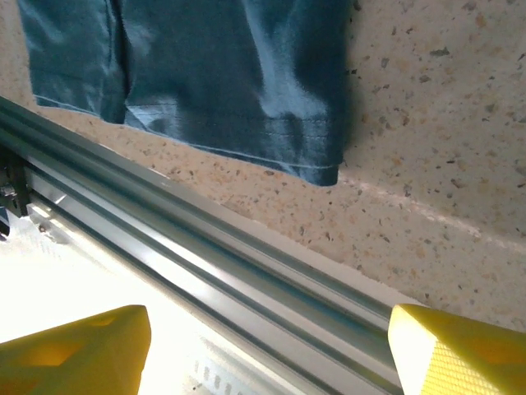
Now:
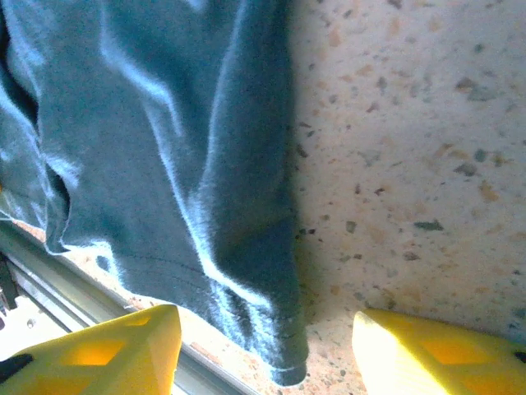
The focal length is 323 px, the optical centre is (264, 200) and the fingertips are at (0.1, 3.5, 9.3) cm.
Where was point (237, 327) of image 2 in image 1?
[289, 145]
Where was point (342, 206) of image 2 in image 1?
[380, 47]
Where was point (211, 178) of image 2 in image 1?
[302, 3]
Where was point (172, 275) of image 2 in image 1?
[229, 125]
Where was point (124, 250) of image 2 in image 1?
[188, 104]
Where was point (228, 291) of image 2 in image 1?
[287, 116]
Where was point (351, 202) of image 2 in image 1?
[388, 43]
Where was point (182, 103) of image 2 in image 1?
out of view
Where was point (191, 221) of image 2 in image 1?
[271, 50]
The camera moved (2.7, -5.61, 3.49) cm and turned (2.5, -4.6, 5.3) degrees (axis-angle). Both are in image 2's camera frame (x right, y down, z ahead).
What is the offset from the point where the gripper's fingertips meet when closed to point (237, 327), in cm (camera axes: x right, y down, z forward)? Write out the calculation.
In image 1: (289, 145)
Lens distortion: small
Corrected for the turn = (289, 145) rotated by (-2.5, 4.6, -5.3) degrees = (310, 156)
Shift in y = 156 − 327 = -171 px
Pixels from centre = 156 − 200 = -44 px
Depth = (focal length × move down − pixels from centre × move ahead) / shift = (323 × (-5.61) − (-44) × 3.49) / (-171) = (-1812.03 − (-153.56)) / (-171) = -1658.47 / (-171) = 9.7 cm
Right of the camera = (x − centre x) × depth / focal length = (237 − 264) × 9.7 / 323 = -0.8 cm
Down from the camera = (y − centre y) × depth / focal length = (327 − 200) × 9.7 / 323 = 3.8 cm
From the fingertips = (right, down, depth) − fingertips = (-0.8, 3.8, 9.7) − (0.1, 3.5, 9.3) = (-0.9, 0.3, 0.4) cm
Between the fingers? yes
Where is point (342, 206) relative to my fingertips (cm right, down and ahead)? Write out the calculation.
In image 1: (380, 47)
Lens distortion: small
Corrected for the turn = (380, 47) rotated by (-2.5, 4.6, -5.3) degrees = (393, 48)
Shift in y = 48 − 206 = -158 px
Pixels from centre = 48 − 200 = -152 px
Depth = (focal length × move down − pixels from centre × move ahead) / shift = (323 × (-5.61) − (-152) × 3.49) / (-158) = (-1812.03 − (-530.48)) / (-158) = -1281.55 / (-158) = 8.1 cm
Right of the camera = (x − centre x) × depth / focal length = (342 − 264) × 8.1 / 323 = 2.0 cm
Down from the camera = (y − centre y) × depth / focal length = (206 − 200) × 8.1 / 323 = 0.2 cm
From the fingertips = (right, down, depth) − fingertips = (2.0, 0.2, 8.1) − (0.1, 3.5, 9.3) = (1.9, -3.3, -1.2) cm
Between the fingers? no
